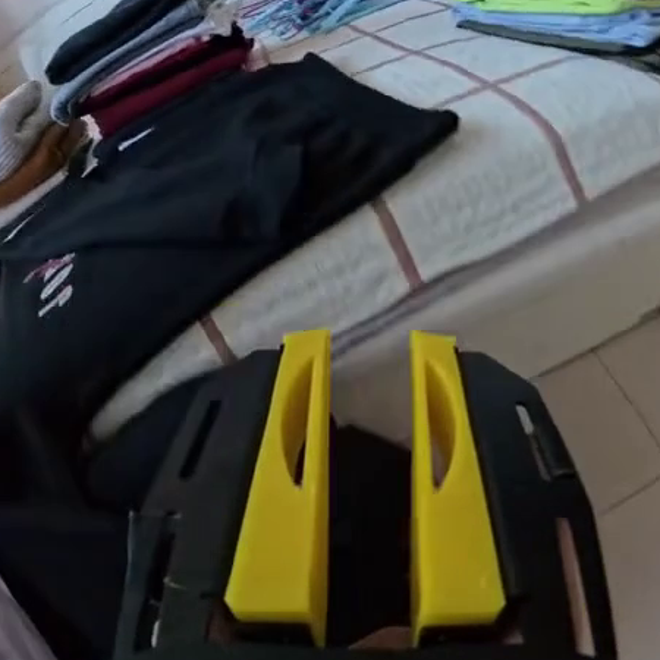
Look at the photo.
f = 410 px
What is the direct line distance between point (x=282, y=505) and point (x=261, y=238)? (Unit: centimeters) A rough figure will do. ~35 centimeters
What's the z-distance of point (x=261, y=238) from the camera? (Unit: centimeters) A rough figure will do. ~39 centimeters
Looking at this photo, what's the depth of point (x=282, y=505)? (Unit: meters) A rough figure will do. ~0.07 meters
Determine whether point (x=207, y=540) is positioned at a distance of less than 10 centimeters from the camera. Yes
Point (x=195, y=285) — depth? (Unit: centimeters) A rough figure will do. ~39 centimeters
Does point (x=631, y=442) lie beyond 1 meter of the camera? No
